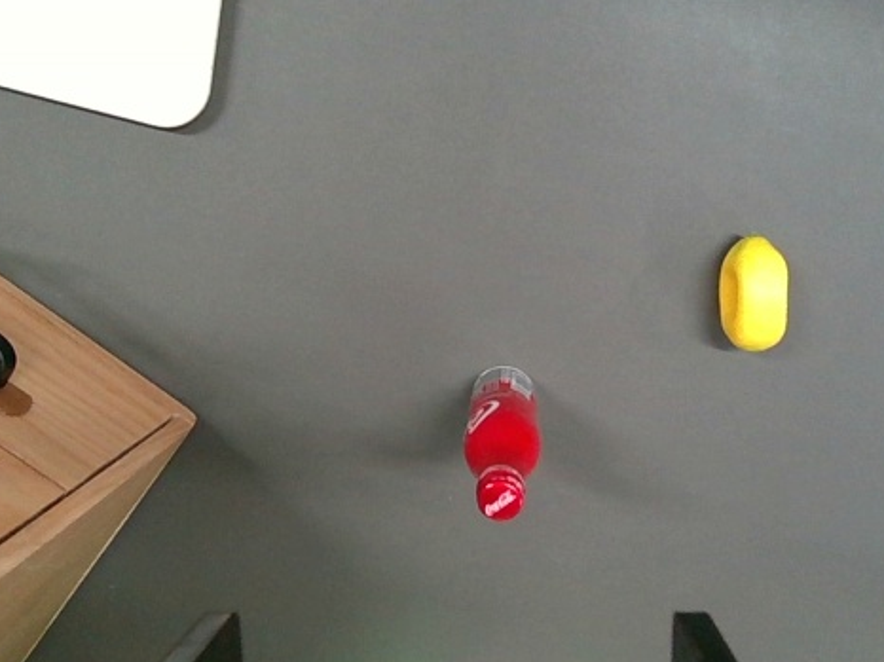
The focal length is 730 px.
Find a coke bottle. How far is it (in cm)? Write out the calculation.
Location: (499, 433)
Opposite edges: (465, 442), (539, 442)
Span in pixels = 539 - 465 = 74 px
Actual span: about 4.8 cm
Distance = focal length * actual span / span in pixels = 730 * 4.8 / 74 = 47.4 cm
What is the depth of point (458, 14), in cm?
51.6
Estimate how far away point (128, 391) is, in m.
0.56
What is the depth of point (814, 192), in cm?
55.1
